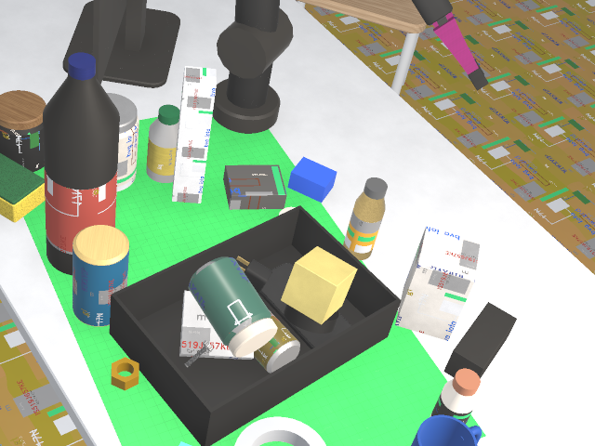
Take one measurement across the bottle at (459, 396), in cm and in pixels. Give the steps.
Real size ~ 4.0 cm
Edges: (443, 389), (475, 404)
Size in pixels = sqrt((475 - 443)**2 + (404 - 389)**2) = 35 px
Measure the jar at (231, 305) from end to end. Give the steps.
Real size ~ 11.9 cm
Edges: (204, 264), (260, 348)
Size in pixels = sqrt((260 - 204)**2 + (348 - 264)**2) = 101 px
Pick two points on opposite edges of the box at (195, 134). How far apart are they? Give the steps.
Real size ~ 4.1 cm
Edges: (177, 133), (208, 136)
Size in pixels = sqrt((208 - 177)**2 + (136 - 133)**2) = 31 px
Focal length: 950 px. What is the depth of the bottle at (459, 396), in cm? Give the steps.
Distance = focal length * real size / size in pixels = 950 * 4.0 / 35 = 108.6 cm
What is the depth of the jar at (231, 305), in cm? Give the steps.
Distance = focal length * real size / size in pixels = 950 * 11.9 / 101 = 111.9 cm
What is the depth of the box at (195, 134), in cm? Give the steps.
Distance = focal length * real size / size in pixels = 950 * 4.1 / 31 = 125.6 cm
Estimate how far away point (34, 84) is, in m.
1.499
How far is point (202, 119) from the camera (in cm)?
125.8
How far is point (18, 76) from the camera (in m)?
1.505
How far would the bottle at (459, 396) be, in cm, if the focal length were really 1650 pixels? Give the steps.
Distance = focal length * real size / size in pixels = 1650 * 4.0 / 35 = 188.6 cm
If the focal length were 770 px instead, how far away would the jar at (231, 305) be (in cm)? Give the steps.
Distance = focal length * real size / size in pixels = 770 * 11.9 / 101 = 90.7 cm
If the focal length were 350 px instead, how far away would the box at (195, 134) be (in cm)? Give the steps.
Distance = focal length * real size / size in pixels = 350 * 4.1 / 31 = 46.3 cm
